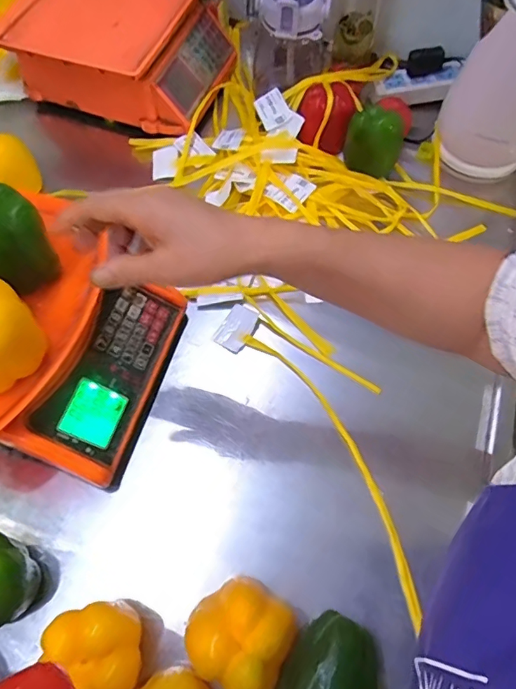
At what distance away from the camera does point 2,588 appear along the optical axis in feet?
1.357

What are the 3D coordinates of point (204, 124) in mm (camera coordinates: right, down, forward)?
(-90, -377, 806)

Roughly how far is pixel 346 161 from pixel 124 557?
701 mm

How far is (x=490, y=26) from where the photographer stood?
2.040ft

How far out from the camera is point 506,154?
28.17 inches

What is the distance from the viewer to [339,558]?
0.801 meters

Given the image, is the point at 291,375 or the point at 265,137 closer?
the point at 265,137

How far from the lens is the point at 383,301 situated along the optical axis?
355mm

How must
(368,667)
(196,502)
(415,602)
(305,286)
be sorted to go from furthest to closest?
(196,502)
(415,602)
(368,667)
(305,286)

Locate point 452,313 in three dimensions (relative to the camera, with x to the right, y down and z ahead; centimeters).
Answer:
(15.0, -2.3, 35.9)

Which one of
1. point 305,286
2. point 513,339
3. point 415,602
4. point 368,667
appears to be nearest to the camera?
point 513,339

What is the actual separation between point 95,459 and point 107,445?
20 millimetres

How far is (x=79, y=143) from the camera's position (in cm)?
85.0

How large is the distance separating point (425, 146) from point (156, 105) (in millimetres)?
438

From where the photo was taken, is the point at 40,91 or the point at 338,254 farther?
the point at 40,91

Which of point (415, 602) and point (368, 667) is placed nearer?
point (368, 667)

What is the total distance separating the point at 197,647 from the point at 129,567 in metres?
0.386

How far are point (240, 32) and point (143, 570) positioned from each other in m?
0.994

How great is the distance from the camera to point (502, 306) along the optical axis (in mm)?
330

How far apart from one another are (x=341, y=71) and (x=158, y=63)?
28.8cm

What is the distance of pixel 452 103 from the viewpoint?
691 millimetres

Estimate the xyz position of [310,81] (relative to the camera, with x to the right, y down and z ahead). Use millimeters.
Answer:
(83, -411, 731)

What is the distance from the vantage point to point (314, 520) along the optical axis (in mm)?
811
